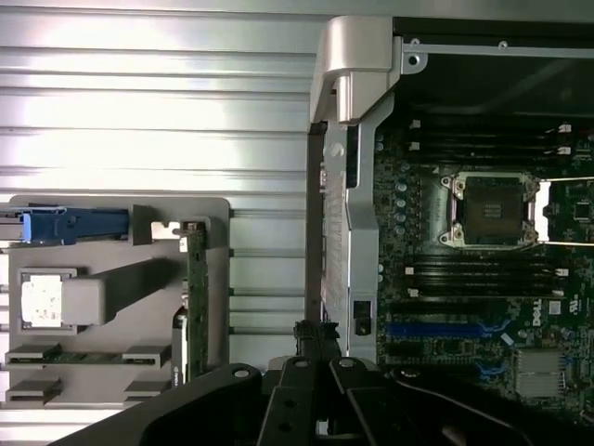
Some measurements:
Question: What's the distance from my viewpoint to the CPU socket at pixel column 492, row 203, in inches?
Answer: approximately 13.8 in

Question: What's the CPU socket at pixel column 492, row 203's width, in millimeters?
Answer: approximately 82 mm

